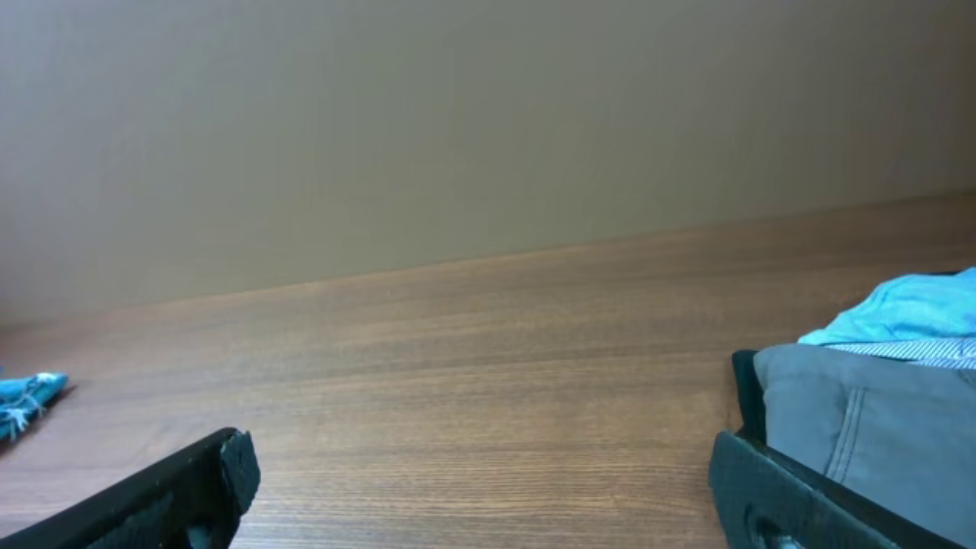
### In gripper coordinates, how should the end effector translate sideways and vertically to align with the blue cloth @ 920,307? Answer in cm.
30.6 cm right and 9.5 cm down

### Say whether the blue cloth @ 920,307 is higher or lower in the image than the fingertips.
higher

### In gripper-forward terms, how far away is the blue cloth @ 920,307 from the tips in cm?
23.5 cm

